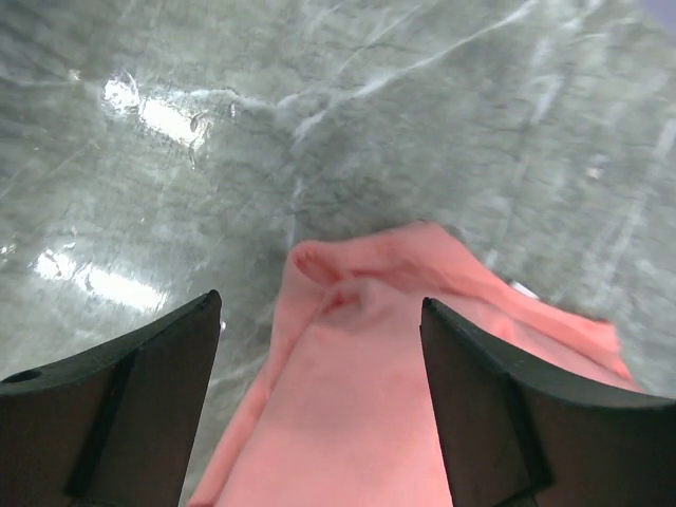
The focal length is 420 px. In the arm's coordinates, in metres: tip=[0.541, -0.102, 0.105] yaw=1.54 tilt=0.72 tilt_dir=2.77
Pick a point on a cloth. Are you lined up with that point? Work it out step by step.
Cloth: pixel (332, 427)
Going straight down, the gripper lands at: (285, 257)
Error right in the image ~ 0.017 m
Error up in the image ~ -0.083 m
Image right, in the arm's axes = (cos(yaw), sin(yaw)) = (cos(1.54), sin(1.54)) = (0.031, 1.000)
Image up, in the arm's axes = (-sin(yaw), cos(yaw)) = (-1.000, 0.031)
Move = error right * image right + error up * image up = 0.017 * (0.031, 1.000) + (-0.083) * (-1.000, 0.031) = (0.084, 0.014) m
New position = tip + move = (0.541, -0.102) + (0.084, 0.014) = (0.625, -0.088) m
Length of the move = sqrt(0.084**2 + 0.014**2) = 0.085 m
Lined up (within 0.02 m)? 0.085 >= 0.02, so no
